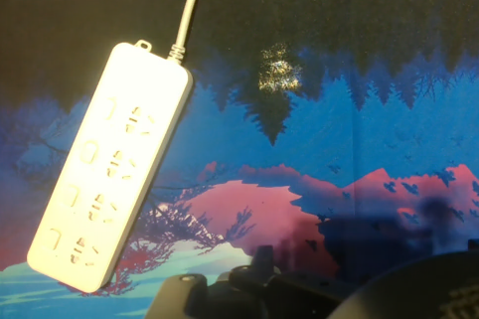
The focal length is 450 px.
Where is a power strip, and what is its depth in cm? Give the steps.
Location: (129, 121)
Opposite edges: (62, 281), (157, 57)
Apparent size = √((157 - 62)² + (281 - 57)²) = 243 px
Physical size ≈ 21.6 cm
Distance from the camera = focal length × physical size / apparent size = 450 × 21.6 / 243 = 40.0 cm
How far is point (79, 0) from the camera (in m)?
0.424
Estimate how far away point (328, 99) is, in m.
0.426
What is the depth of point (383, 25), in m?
0.424
